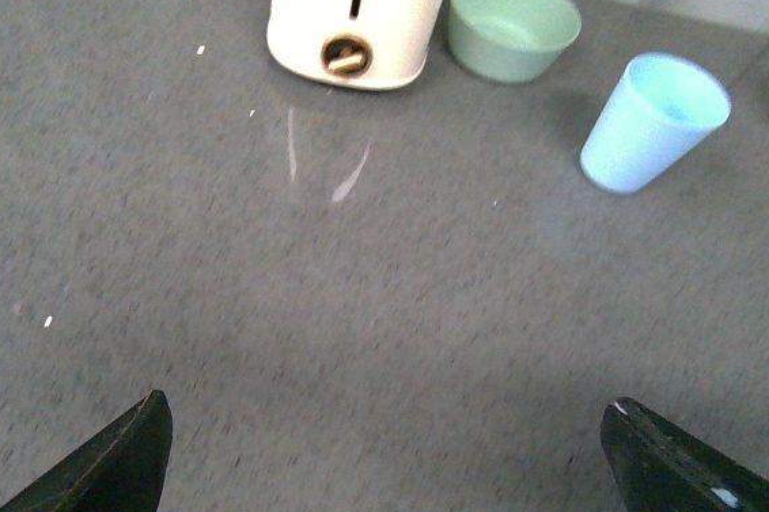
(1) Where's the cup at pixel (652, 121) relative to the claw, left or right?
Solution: To bring the tool in line with the cup at pixel (652, 121), nudge it right.
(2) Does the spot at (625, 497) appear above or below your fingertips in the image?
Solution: The spot at (625, 497) appears below the fingertips in the image.
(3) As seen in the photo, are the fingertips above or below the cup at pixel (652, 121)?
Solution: The fingertips appear below the cup at pixel (652, 121) in the photo.
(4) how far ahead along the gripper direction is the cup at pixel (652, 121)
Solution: Counting only the direction the gripper points, the cup at pixel (652, 121) is ahead of the jaw tips by 305 mm.
